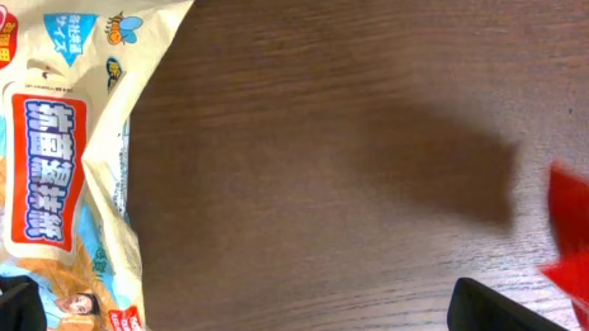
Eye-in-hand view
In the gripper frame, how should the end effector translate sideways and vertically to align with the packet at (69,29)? 3.6 in left, then 1.5 in up.
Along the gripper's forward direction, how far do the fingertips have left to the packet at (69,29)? 5.6 in.
